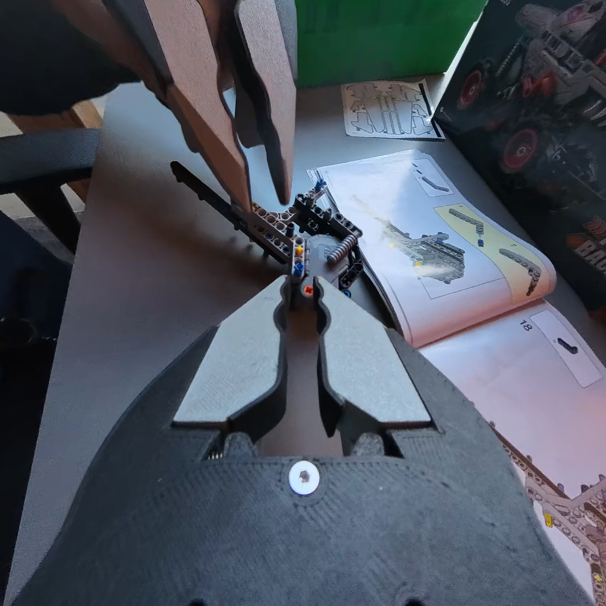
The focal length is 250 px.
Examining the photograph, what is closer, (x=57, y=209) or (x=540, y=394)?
(x=540, y=394)

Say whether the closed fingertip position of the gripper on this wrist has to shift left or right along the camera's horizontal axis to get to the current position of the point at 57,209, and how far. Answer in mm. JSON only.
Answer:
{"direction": "left", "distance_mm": 382}

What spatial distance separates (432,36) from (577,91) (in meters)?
0.208

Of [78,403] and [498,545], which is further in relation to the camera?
[78,403]

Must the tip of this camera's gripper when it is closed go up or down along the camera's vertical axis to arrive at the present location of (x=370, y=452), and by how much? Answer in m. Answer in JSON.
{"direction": "down", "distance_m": 0.048}

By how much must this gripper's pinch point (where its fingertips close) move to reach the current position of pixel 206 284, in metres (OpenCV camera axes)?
(-0.072, 0.000, 0.038)

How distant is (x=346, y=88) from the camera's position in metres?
0.315

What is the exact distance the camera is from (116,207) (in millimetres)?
216

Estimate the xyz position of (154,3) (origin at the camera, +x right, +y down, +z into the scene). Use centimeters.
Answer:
(-6.3, -12.7, 10.8)

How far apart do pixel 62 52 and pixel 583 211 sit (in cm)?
42.0

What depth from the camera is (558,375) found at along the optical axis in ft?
0.569

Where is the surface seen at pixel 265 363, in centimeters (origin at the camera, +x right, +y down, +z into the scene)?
(-1.2, 1.9, 8.1)

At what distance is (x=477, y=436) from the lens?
0.200 feet

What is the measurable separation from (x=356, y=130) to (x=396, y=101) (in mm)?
83

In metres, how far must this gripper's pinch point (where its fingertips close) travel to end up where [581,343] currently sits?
0.209

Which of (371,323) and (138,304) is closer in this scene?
(371,323)

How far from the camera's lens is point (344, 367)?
7.9cm

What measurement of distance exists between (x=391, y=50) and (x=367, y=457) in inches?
16.60

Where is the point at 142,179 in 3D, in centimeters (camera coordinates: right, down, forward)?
(-14.6, -11.2, 23.2)

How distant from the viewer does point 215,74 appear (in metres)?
0.123

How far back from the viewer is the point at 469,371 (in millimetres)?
170

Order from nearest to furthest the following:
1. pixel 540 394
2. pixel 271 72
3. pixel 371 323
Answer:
pixel 371 323 → pixel 271 72 → pixel 540 394

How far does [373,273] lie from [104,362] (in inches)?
7.49

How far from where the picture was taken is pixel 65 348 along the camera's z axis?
0.540ft

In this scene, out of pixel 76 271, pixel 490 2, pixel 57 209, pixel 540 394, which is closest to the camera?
pixel 540 394

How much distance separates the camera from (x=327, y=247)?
0.558ft

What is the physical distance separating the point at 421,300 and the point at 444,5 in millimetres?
337
